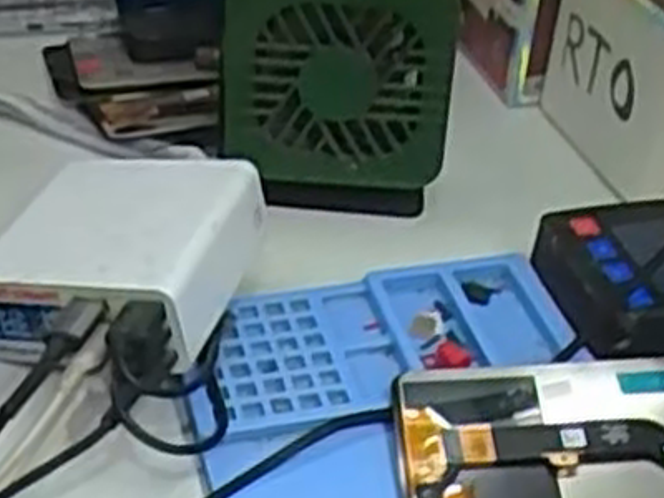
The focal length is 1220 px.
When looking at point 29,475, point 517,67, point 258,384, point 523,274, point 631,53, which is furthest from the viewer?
point 517,67

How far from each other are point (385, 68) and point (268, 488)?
189 millimetres

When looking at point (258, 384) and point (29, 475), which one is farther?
point (258, 384)

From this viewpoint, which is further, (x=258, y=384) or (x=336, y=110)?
(x=336, y=110)

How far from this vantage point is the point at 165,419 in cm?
42.8

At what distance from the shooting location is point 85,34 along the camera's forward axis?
2.125 feet

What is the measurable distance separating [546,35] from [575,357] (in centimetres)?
22.3

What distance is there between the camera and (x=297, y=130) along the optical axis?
1.688ft

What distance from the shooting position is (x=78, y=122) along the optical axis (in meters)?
0.566

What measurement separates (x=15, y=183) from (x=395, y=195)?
171 millimetres

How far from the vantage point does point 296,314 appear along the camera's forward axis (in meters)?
0.464

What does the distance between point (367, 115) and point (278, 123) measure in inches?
1.49

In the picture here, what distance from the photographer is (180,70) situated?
61.6 centimetres

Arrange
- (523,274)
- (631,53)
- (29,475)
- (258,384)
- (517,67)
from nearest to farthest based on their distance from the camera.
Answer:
(29,475), (258,384), (523,274), (631,53), (517,67)

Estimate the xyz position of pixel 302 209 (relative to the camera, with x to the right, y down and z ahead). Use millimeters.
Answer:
(-13, -17, 544)

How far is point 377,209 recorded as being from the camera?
54.1 centimetres

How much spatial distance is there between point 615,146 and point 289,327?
190 millimetres

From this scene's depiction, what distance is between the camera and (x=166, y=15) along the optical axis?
652 mm

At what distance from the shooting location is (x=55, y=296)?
42.0 centimetres

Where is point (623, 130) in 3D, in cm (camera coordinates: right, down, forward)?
(13.2, -5.4, 55.4)

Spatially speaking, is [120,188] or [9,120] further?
[9,120]

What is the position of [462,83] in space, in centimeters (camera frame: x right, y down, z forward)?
(6.8, -8.7, 63.9)
